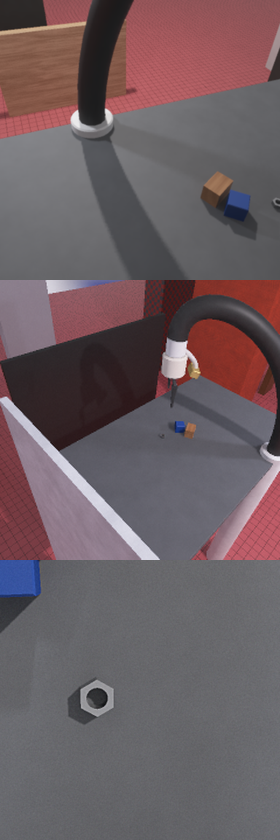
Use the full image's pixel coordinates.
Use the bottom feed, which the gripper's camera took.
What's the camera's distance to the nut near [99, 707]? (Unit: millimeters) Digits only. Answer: 267
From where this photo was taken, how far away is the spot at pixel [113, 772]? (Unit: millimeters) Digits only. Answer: 282
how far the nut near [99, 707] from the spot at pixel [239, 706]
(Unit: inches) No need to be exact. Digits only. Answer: 3
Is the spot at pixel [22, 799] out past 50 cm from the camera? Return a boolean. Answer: False
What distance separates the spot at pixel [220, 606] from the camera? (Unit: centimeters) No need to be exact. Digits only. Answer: 27
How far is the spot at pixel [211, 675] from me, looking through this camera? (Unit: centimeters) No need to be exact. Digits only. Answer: 28
